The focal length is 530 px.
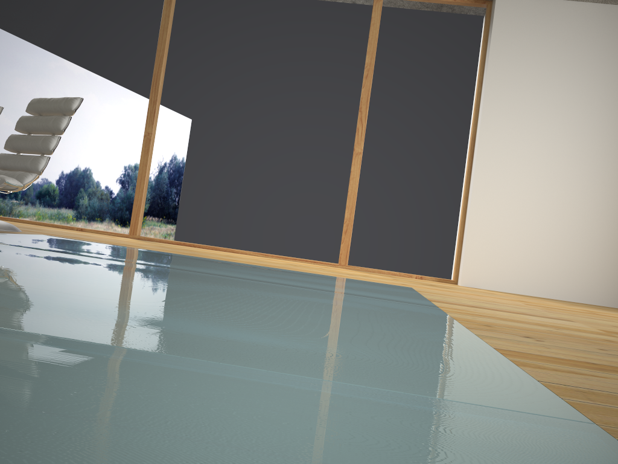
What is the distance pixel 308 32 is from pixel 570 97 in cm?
228

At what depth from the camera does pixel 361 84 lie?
4.68 meters

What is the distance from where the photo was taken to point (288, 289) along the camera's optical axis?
2119 millimetres

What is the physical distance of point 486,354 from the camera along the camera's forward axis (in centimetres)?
124

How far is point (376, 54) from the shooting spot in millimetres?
4682

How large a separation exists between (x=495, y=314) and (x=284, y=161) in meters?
2.77

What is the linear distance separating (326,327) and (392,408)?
1.97ft

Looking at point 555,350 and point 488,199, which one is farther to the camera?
point 488,199

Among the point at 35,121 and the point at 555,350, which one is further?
the point at 35,121

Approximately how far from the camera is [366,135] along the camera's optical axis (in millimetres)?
4649

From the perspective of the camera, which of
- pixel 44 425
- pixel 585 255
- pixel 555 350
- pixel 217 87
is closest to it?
pixel 44 425

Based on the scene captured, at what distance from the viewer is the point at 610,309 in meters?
3.91

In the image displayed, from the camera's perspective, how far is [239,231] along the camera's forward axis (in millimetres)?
4700

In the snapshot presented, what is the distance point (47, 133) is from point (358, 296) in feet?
8.83

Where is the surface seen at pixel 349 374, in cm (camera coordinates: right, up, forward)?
(7, -26, 87)

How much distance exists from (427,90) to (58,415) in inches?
176

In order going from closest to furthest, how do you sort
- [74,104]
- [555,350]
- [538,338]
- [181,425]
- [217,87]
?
[181,425], [555,350], [538,338], [74,104], [217,87]

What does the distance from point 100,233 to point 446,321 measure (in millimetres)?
3804

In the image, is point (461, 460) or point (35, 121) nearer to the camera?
point (461, 460)

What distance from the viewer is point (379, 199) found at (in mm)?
4610

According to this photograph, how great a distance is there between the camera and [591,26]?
4.39 m

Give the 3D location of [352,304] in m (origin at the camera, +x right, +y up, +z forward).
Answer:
(0.16, -0.31, 1.90)

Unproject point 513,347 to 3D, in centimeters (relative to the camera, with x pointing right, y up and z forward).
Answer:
(54, -35, 142)
